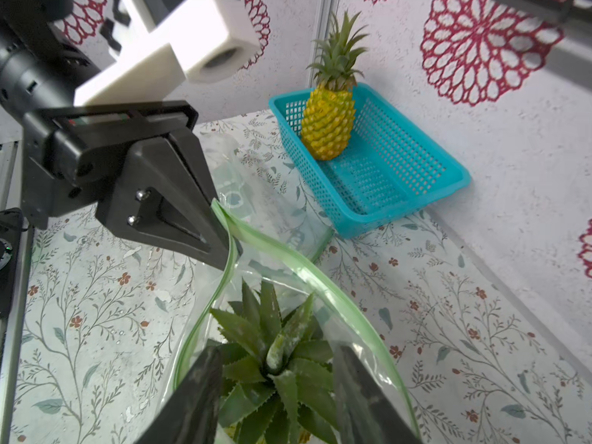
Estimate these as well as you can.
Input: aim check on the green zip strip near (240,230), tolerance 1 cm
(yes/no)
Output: no
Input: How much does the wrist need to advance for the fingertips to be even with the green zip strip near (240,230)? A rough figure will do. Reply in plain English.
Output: It's 7 cm.
